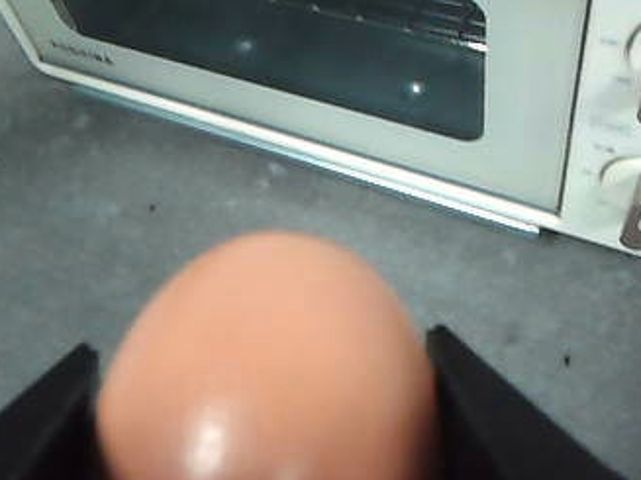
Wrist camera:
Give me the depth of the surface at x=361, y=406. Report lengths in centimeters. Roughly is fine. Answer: 9 cm
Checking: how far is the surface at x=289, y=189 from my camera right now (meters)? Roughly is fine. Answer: 0.45 m
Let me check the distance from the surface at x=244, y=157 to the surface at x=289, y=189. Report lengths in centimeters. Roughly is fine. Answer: 3 cm
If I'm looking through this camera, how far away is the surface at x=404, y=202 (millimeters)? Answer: 439 mm
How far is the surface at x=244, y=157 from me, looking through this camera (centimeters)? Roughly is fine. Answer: 47 cm
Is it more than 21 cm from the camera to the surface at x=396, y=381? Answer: no
